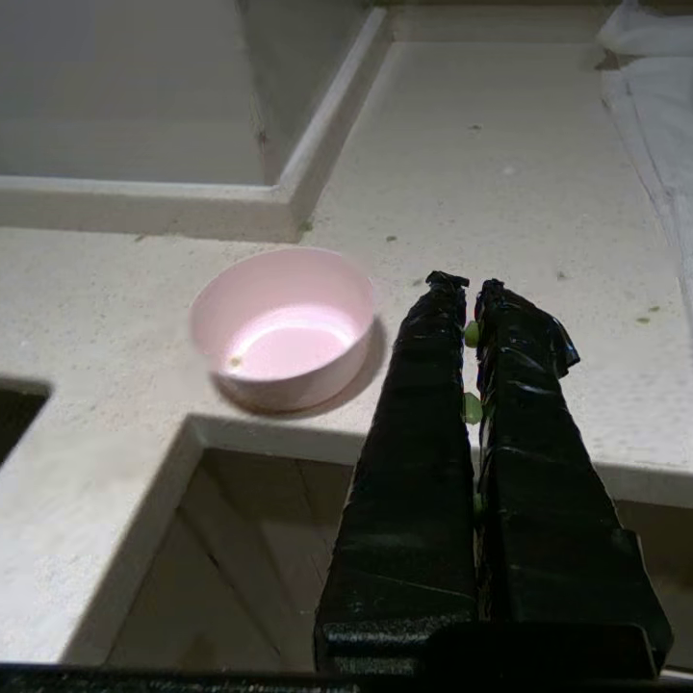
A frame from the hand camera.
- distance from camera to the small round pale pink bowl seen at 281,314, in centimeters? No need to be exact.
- 46 centimeters
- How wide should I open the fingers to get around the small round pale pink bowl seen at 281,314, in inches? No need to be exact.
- 5 inches
